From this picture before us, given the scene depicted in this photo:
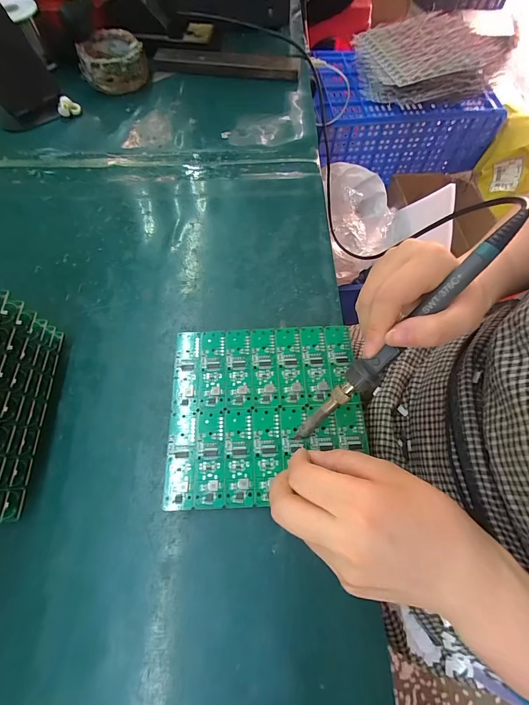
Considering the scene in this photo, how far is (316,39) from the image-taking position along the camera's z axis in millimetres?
1152

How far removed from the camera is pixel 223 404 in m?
0.27

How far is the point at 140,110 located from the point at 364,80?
33.46 inches

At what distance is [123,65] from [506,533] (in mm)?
643

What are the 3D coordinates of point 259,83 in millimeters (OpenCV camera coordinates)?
(-7, -382, 440)

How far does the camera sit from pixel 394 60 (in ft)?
2.83

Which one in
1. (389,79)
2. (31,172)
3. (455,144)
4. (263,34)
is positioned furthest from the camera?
(455,144)

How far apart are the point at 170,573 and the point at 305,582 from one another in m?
0.09

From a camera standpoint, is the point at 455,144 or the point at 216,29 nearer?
the point at 216,29

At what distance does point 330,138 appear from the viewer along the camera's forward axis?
3.046 ft

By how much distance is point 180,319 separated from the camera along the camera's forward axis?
309mm

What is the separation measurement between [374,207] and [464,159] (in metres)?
0.43

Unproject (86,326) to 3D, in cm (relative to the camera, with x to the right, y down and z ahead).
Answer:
(-16.5, -2.6, 30.6)

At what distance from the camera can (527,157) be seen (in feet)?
3.19

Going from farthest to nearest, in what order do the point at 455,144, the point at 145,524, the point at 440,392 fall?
1. the point at 455,144
2. the point at 440,392
3. the point at 145,524

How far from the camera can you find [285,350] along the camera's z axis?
28.2cm

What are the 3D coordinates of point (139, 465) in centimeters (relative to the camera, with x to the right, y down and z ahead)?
(-9.7, 8.6, 26.2)

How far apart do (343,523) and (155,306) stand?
0.788ft

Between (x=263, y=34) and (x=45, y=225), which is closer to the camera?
(x=45, y=225)

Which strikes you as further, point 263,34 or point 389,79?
point 389,79

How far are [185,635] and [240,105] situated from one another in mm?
555

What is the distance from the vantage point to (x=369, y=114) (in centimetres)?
91.1

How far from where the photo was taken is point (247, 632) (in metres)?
0.22
